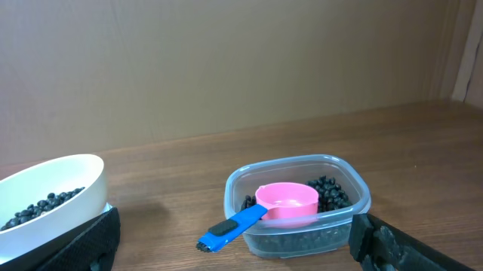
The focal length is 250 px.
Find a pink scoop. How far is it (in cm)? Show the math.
Position in the image: (289, 199)
Endpoints: (256, 202), (318, 197)
Size in pixels = sqrt((318 - 256)^2 + (202 - 197)^2) = 62 px
Physical size: about 7.3 cm
Distance from the camera = focal length * physical size / size in pixels = 250 * 7.3 / 62 = 29.4 cm
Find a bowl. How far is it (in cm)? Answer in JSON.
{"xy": [66, 173], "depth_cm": 39.2}
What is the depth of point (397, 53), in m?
0.57
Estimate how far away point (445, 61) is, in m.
0.59
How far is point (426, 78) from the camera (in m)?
0.60
